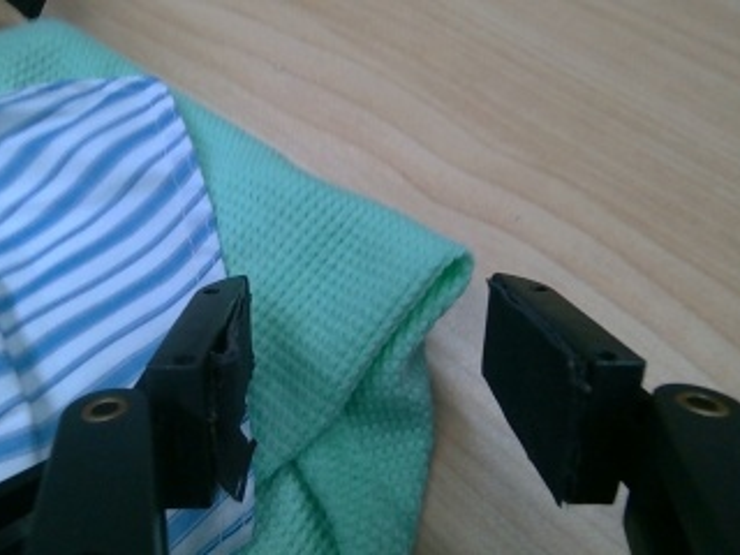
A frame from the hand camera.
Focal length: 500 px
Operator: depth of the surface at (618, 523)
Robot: 0.107 m
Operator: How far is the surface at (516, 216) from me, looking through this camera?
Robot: 0.146 m
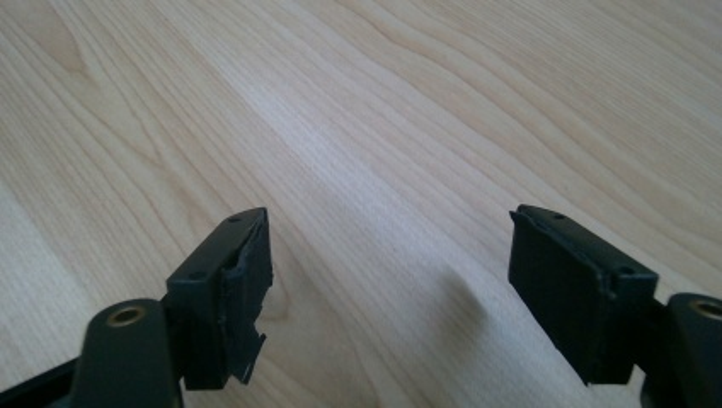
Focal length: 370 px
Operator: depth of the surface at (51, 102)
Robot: 0.128 m
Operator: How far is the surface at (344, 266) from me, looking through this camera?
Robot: 0.114 m
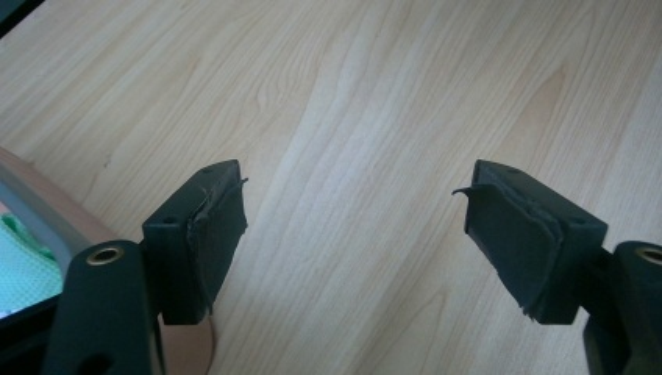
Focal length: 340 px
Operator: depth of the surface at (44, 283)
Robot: 0.185 m
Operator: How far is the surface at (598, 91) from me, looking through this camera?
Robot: 0.181 m
